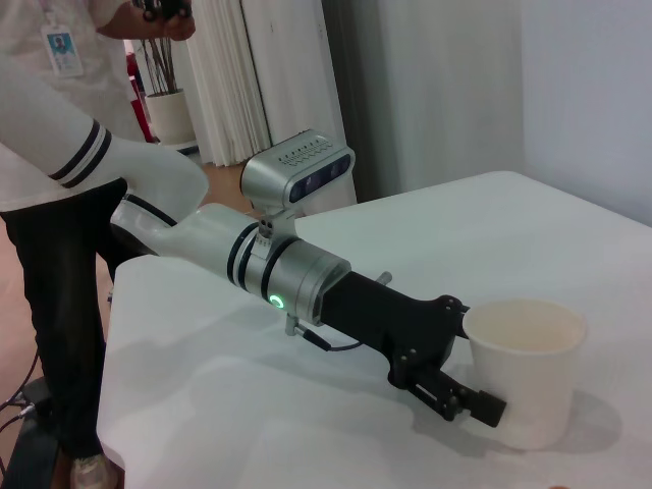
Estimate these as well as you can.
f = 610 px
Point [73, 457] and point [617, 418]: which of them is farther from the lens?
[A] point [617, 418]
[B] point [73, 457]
B
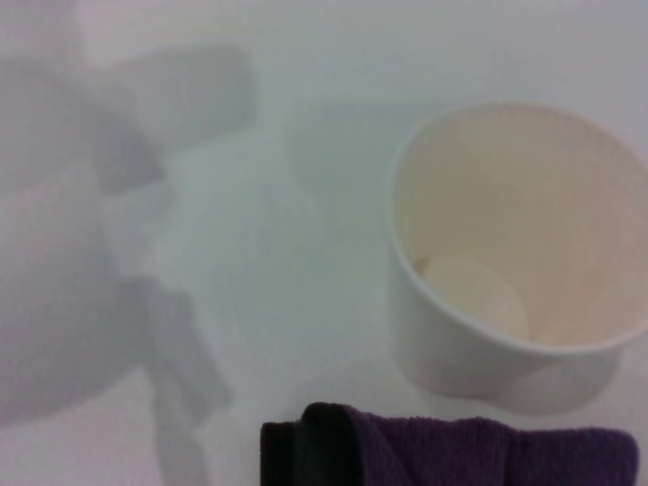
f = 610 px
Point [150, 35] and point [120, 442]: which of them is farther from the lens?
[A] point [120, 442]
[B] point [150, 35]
B
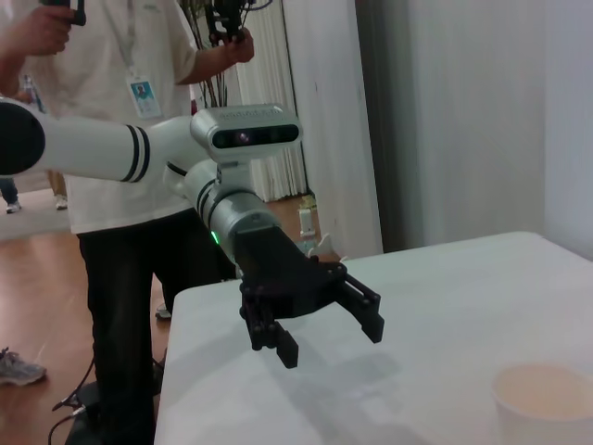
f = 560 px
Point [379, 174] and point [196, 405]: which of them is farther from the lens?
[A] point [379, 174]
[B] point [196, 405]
A
